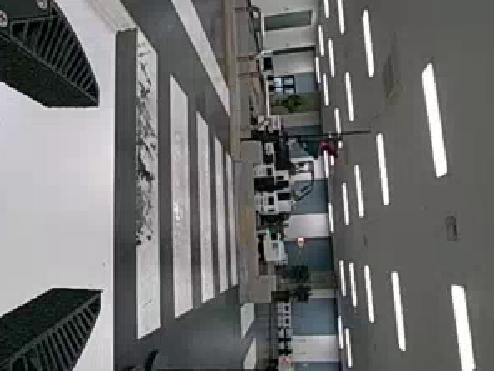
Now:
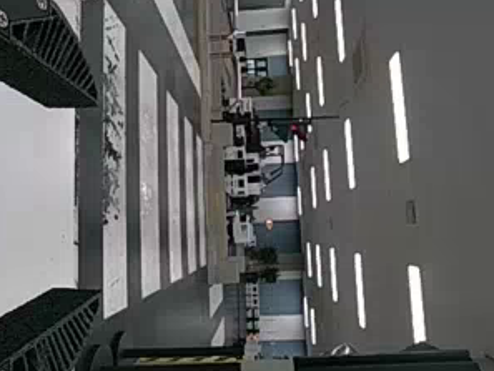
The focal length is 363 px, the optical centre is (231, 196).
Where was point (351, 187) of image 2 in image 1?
[385, 202]
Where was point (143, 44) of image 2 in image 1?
[174, 67]
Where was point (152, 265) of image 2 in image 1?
[184, 285]
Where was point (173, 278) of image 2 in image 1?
[205, 298]
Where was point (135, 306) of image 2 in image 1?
[168, 326]
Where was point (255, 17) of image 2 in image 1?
[281, 36]
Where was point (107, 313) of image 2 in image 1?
[141, 333]
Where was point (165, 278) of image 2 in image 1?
[197, 298]
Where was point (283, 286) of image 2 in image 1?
[316, 306]
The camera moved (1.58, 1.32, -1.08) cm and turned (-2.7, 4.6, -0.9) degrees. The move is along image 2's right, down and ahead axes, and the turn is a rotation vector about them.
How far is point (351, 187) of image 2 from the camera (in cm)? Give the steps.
Same point in image 1: (385, 202)
Lens distortion: small
Corrected for the turn = (385, 202) rotated by (2.7, -4.6, 0.9) degrees = (352, 187)
Disparity in x = 352 - 351 = 1 px, too small to triangulate
Depth by eye ~ 653.5 cm
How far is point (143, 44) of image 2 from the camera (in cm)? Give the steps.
Same point in image 1: (174, 67)
Lens distortion: small
Corrected for the turn = (174, 67) rotated by (2.7, -4.6, 0.9) degrees = (145, 44)
Disparity in x = 145 - 143 = 2 px, too small to triangulate
Depth by eye ~ 349.2 cm
